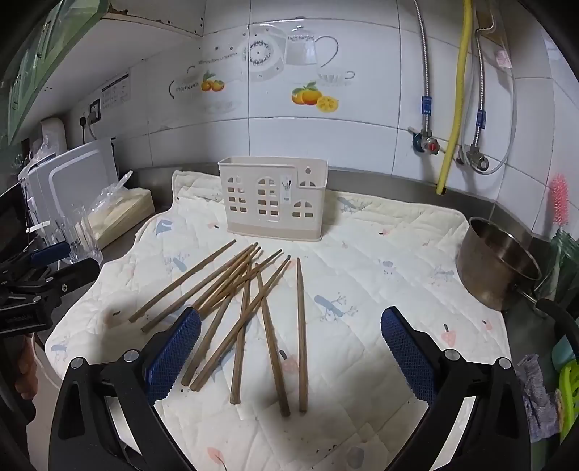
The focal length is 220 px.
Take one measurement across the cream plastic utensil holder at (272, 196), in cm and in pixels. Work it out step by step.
Actual span ≈ 15.3 cm
Opposite edges: (270, 237), (273, 157)
Span in pixels = √((273 − 270)² + (237 − 157)²) = 80 px
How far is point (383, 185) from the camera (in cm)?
43.8
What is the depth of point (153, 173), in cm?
53.6
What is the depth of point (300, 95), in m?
0.39
